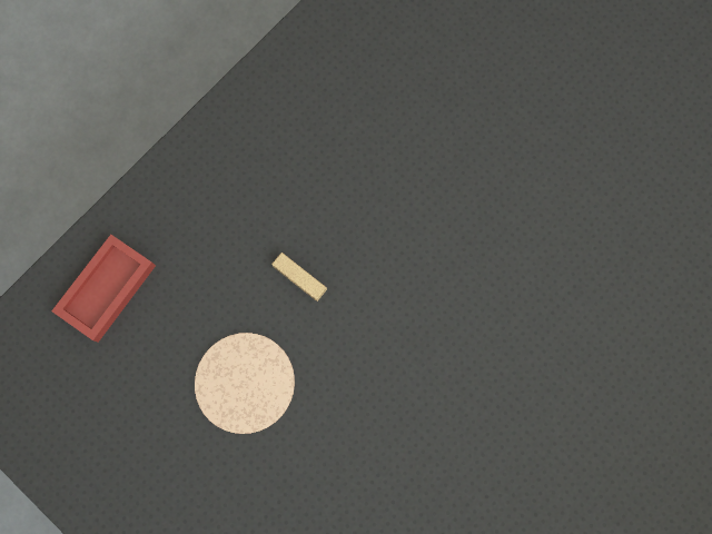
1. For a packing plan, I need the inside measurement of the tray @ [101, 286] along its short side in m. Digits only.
0.038
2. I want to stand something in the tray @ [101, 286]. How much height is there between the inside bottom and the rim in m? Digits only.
0.008
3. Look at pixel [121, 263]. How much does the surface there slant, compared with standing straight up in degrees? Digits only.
90
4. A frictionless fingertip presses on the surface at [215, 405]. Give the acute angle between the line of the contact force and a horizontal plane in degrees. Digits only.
90
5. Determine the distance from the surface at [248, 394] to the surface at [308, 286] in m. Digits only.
0.126
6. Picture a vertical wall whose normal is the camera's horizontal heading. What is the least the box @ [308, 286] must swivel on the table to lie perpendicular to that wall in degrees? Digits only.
52
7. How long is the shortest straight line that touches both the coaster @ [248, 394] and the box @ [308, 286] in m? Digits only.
0.060
